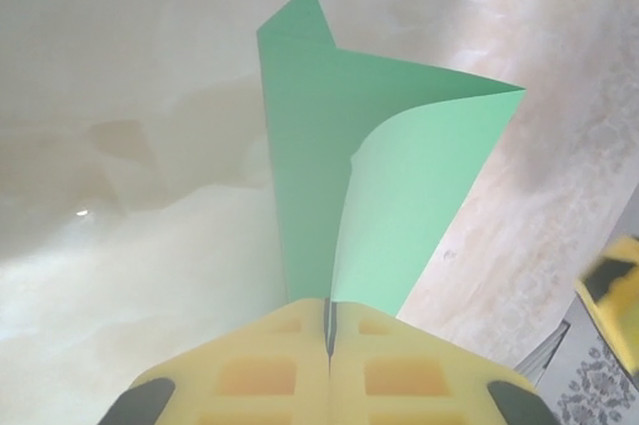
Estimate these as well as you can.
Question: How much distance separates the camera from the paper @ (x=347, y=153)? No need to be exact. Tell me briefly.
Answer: 0.11 m from the camera.

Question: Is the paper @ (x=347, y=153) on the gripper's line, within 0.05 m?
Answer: Yes

